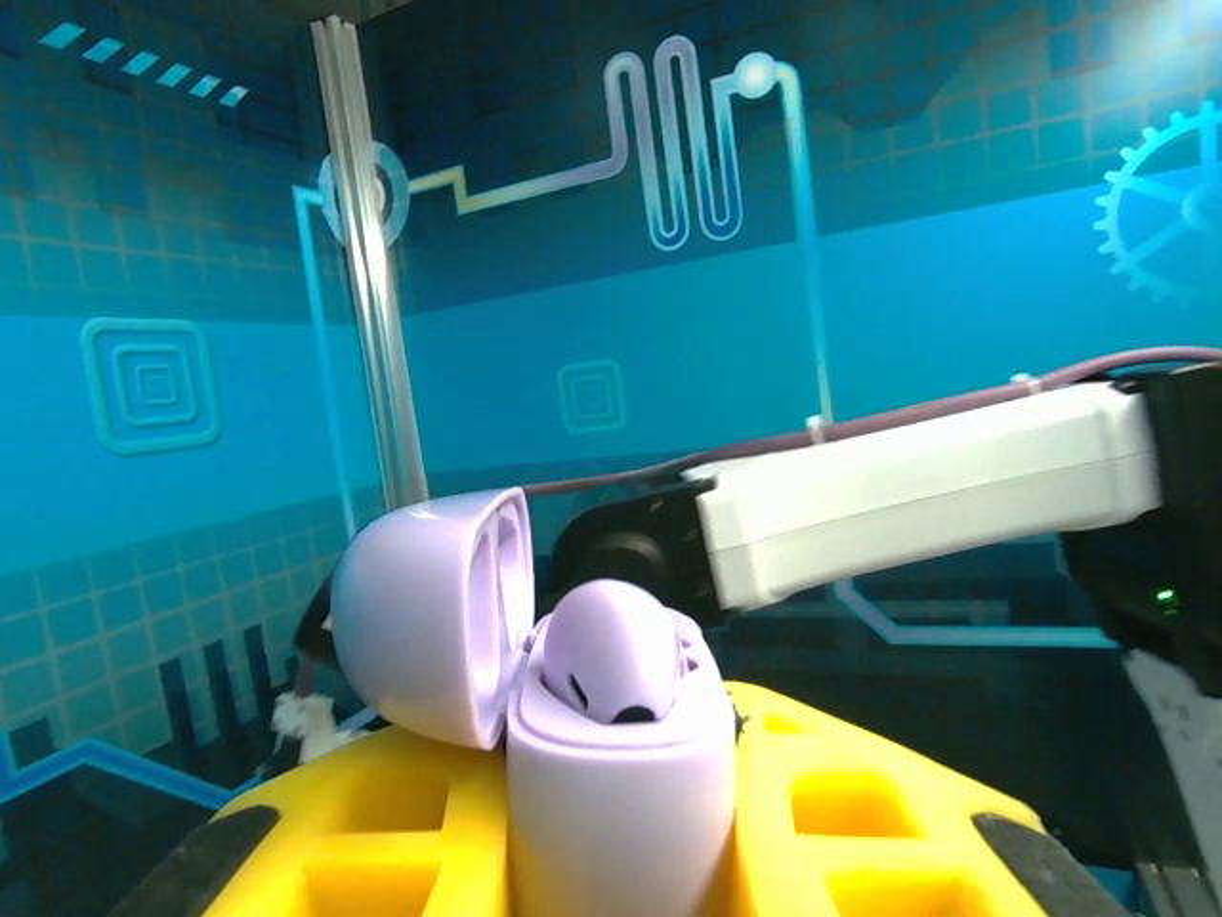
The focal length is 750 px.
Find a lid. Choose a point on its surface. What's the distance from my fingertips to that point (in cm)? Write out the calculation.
Where the fingertips would meet: at (621, 730), depth ≈ 9.3 cm
Lid: at (434, 583), depth ≈ 6.5 cm
Ahead = object depth − fingertip depth = 6.5 − 9.3 = -2.8 cm
Right of the fingertips ≈ -1.7 cm
Down from the fingertips ≈ -2.3 cm
Straight-line distance = √(ahead² + right² + down²) = √((-2.8)² + (-1.7)² + (-2.3)²) = 4.0 cm
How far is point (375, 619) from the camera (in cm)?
6.5
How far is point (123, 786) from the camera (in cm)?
59.4
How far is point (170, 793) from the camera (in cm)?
62.9
